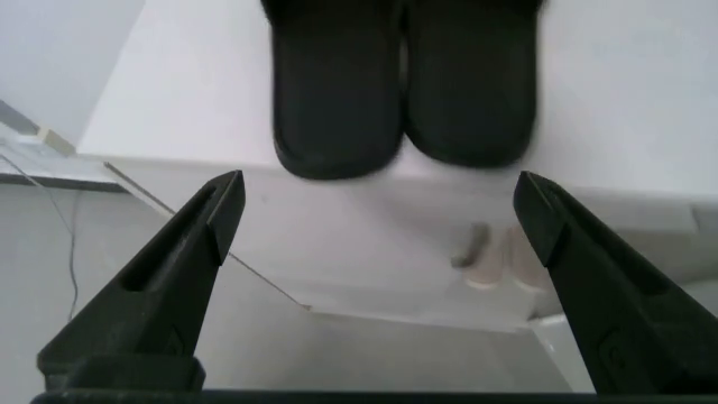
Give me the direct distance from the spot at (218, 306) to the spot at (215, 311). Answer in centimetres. 1.2 centimetres.
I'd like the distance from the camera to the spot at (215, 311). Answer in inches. 38.2 inches.
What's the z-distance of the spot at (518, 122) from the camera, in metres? 0.227 metres.
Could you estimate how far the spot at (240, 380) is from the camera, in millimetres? 905 millimetres.
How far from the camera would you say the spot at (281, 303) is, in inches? 38.1 inches.
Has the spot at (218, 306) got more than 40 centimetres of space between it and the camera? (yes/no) Yes.
